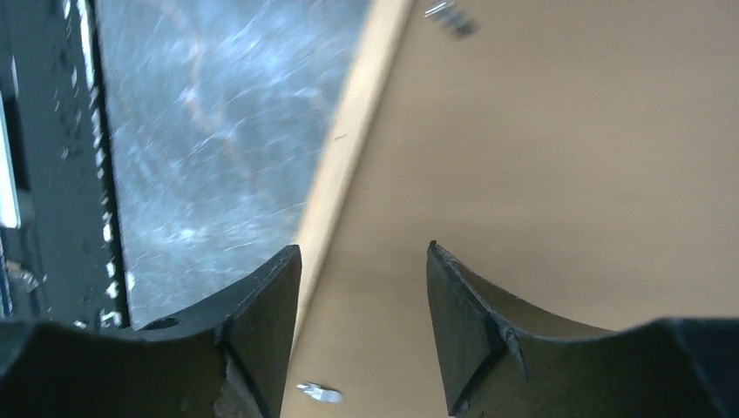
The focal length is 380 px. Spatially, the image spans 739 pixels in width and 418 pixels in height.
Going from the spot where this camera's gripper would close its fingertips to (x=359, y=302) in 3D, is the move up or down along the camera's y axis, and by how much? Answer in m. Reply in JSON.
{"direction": "down", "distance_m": 0.036}

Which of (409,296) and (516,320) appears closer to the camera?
(516,320)

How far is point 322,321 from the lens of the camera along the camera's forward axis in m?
0.217

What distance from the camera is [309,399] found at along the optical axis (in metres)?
0.225

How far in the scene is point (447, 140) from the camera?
0.648 ft

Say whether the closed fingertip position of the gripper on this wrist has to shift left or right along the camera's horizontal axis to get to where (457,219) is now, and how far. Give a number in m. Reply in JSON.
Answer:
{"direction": "right", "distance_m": 0.050}

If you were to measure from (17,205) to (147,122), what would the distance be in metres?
0.085

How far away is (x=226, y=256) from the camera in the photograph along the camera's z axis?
0.210 metres

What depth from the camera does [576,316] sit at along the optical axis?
0.706ft

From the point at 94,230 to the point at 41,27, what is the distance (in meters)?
0.106

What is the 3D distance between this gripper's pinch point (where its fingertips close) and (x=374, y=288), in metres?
0.070

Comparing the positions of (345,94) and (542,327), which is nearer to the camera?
(542,327)

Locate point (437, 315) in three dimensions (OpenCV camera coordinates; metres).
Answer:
(0.023, 0.035, 0.126)

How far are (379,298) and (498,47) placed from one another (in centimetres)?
14.7

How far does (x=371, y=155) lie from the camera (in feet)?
0.658

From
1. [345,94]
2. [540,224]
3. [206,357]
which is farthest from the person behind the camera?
[540,224]

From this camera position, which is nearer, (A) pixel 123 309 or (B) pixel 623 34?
(B) pixel 623 34

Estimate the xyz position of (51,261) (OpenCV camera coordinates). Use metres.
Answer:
(-0.176, 0.029, 0.208)

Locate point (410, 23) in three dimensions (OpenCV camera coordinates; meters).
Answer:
(0.022, -0.094, 0.187)

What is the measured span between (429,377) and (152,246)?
0.579 ft

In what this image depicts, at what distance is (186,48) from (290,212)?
100mm

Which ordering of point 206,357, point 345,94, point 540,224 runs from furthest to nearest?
point 540,224
point 345,94
point 206,357

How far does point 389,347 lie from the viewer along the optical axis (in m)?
0.220

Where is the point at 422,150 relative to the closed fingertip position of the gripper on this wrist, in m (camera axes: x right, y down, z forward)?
(0.030, -0.048, 0.049)

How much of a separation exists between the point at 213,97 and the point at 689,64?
0.247 metres

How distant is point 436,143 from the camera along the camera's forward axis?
0.649 ft

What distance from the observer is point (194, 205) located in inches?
8.10
